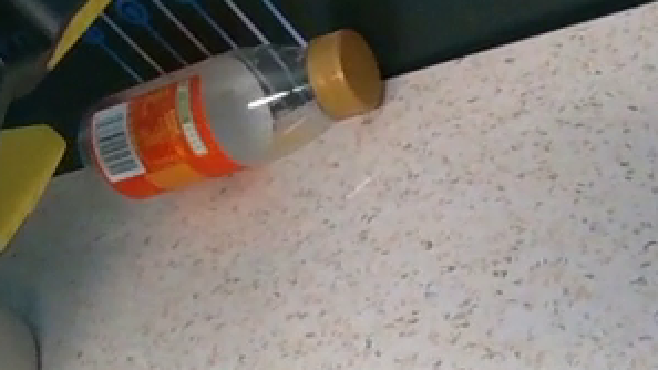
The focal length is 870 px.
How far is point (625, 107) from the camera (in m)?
0.330
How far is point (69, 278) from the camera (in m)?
0.497
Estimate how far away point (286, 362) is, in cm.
35.6
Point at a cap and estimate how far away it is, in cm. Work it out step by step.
Location: (344, 74)
Edge pixels: (331, 35), (357, 115)
Size in pixels = sqrt((357 - 331)**2 + (115 - 35)**2) = 84 px
Real size ~ 3.8 cm
Distance from the camera = focal length * real size / size in pixels = 870 * 3.8 / 84 = 39.4 cm
